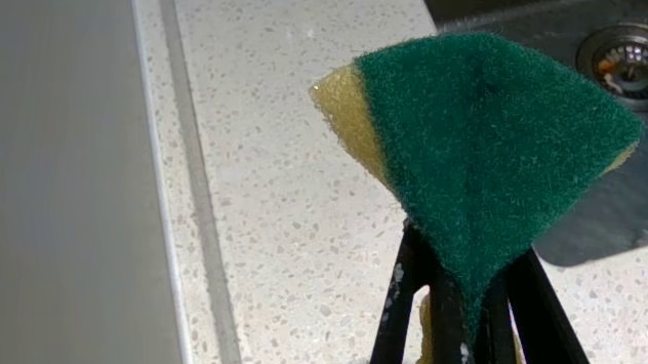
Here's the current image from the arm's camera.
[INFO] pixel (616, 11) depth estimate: 0.72 meters
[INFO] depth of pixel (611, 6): 0.72 meters
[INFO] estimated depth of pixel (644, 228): 0.57 meters
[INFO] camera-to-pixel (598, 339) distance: 0.29 meters
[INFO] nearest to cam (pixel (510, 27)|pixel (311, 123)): Pixel (311, 123)
